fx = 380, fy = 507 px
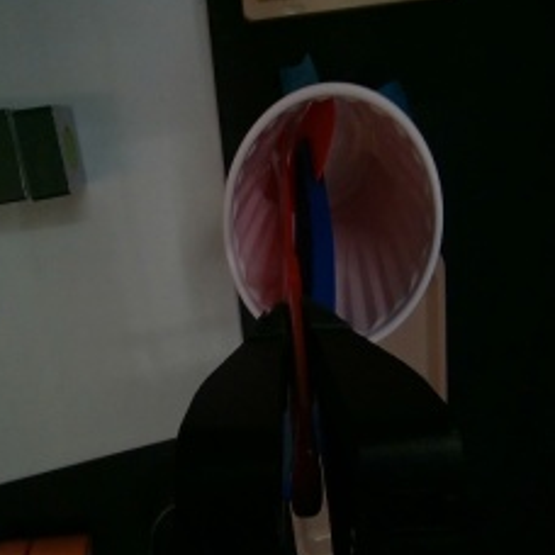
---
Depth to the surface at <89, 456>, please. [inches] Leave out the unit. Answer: 11.9
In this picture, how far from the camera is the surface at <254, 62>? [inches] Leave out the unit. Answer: 10.3
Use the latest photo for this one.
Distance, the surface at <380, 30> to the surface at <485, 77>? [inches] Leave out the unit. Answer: 3.7
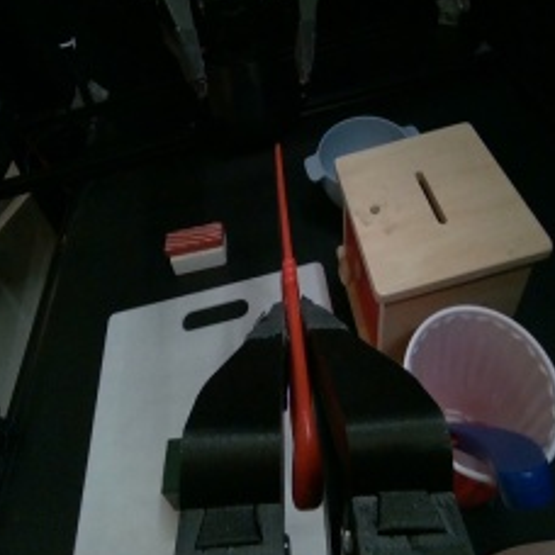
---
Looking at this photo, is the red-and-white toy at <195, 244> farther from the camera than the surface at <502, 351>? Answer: Yes.
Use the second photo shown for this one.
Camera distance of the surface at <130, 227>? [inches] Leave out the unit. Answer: 22.3
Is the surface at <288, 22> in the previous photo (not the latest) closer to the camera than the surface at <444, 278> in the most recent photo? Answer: Yes.
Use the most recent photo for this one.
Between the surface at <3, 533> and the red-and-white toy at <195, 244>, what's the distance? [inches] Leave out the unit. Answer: 11.5
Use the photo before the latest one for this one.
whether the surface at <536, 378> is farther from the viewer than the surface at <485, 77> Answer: Yes.
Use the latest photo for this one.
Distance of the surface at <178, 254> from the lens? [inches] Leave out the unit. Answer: 19.1
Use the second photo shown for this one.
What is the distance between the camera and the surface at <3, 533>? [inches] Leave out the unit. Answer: 14.0
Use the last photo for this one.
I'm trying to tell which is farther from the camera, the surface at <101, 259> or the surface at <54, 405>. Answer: surface at <101, 259>
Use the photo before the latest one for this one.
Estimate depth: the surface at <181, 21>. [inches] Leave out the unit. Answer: 9.7
